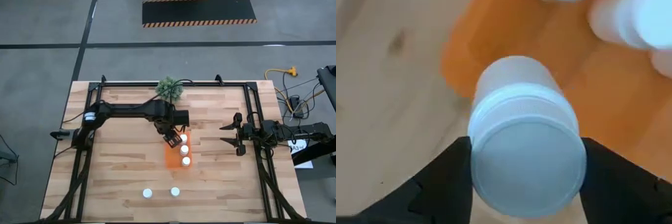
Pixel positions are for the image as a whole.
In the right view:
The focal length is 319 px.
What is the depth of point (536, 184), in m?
0.095
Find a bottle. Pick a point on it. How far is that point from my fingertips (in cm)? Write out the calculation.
Where the fingertips would meet: at (525, 152), depth ≈ 11.0 cm
Bottle: at (525, 150), depth ≈ 9.2 cm
Forward = object depth - fingertip depth = 9.2 - 11.0 = -1.8 cm
Right of the fingertips ≈ -0.2 cm
Down from the fingertips ≈ -0.3 cm
Distance = √(forward² + right² + down²) = √((-1.8)² + (-0.2)² + (-0.3)²) = 1.8 cm
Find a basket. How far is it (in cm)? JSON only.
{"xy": [503, 40], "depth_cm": 25.7}
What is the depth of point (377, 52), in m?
0.263
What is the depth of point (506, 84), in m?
0.112
